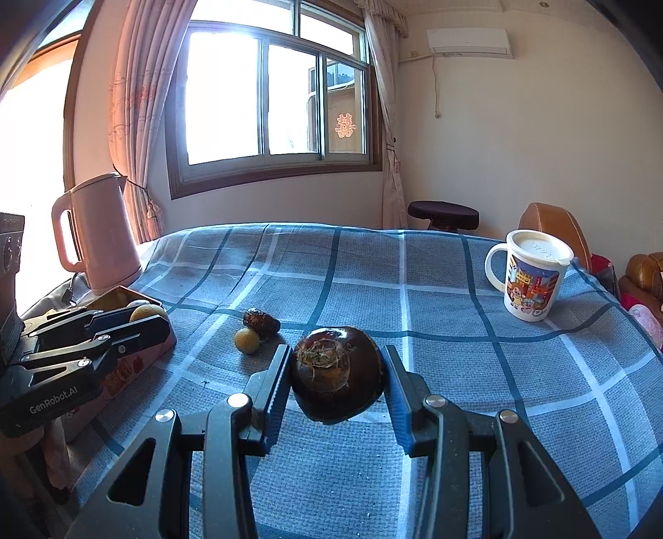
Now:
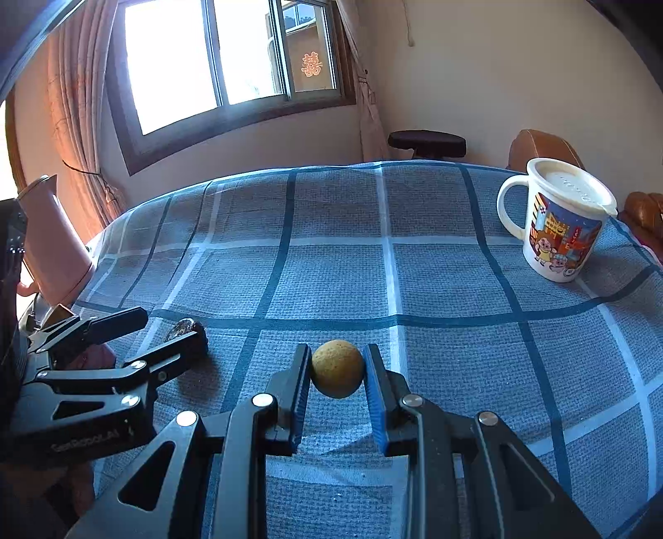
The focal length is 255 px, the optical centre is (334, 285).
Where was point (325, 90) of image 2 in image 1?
[355, 154]
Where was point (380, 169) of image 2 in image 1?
[403, 235]
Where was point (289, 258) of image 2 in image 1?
[331, 290]
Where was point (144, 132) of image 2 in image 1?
[190, 161]
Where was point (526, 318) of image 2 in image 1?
[498, 340]
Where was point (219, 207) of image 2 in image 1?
[276, 246]
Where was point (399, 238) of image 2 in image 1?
[412, 286]
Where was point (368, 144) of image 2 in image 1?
[389, 210]
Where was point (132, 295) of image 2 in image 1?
[192, 296]
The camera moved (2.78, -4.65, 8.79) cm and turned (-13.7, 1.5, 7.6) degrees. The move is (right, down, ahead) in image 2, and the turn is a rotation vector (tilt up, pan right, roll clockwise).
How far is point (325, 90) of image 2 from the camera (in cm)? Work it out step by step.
Match in image 1: (355, 154)
Lens distortion: too large to triangulate
Depth ≈ 156.0 cm
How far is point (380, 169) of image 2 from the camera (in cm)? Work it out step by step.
Match in image 1: (403, 235)
Lens distortion: too large to triangulate
Depth ≈ 26.9 cm
